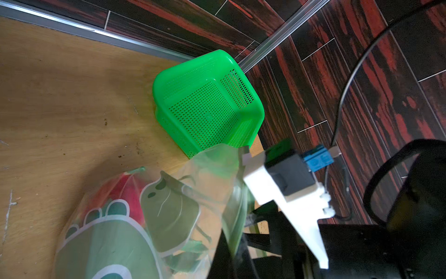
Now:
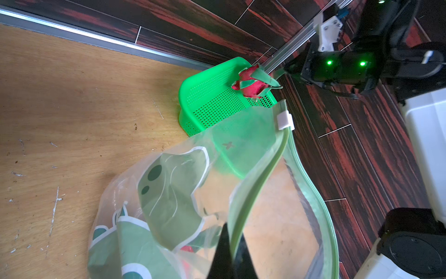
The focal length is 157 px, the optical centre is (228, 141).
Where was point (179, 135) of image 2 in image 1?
[156, 131]
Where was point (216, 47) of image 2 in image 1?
[197, 38]
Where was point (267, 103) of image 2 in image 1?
[249, 98]
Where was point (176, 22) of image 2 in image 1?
[150, 9]
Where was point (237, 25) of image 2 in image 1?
[218, 16]
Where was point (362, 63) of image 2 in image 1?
moved
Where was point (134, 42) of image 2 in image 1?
[103, 28]
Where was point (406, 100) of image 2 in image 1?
moved
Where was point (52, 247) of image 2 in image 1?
[6, 256]
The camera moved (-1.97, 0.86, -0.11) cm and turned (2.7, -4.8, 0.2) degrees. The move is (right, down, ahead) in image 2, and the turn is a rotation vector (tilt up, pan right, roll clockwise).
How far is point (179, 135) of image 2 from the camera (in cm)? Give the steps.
In image 1: (156, 131)
Lens distortion: small
Without the rotation = (156, 131) rotated by (-2.7, 4.8, -0.2) degrees = (171, 139)
Parallax in x = 171 - 179 = -8 px, too small to triangulate
Depth: about 38.6 cm
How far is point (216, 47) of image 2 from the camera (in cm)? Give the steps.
In image 1: (197, 38)
Lens distortion: small, but non-square pixels can throw off triangulation
Depth: about 50.8 cm
